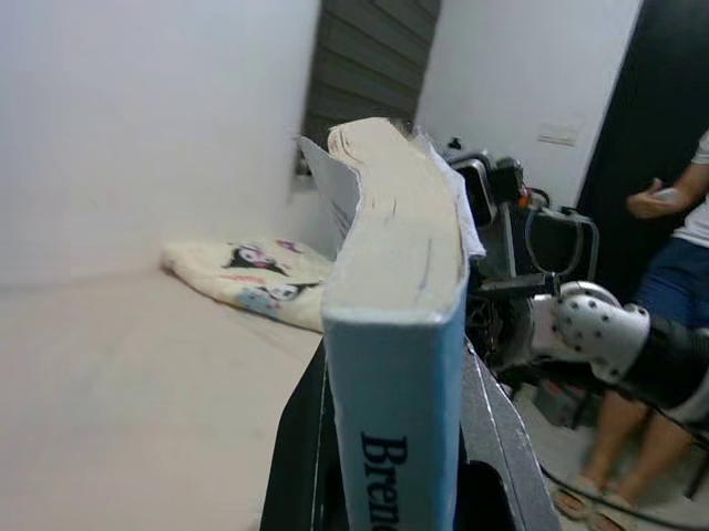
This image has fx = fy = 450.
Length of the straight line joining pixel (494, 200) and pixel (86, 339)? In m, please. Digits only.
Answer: 0.919
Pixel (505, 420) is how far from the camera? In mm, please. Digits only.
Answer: 71
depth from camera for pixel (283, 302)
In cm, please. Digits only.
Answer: 110.8
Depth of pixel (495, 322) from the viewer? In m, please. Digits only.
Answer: 0.275
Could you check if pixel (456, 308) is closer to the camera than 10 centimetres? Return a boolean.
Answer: True
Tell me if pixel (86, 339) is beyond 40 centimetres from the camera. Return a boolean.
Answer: True
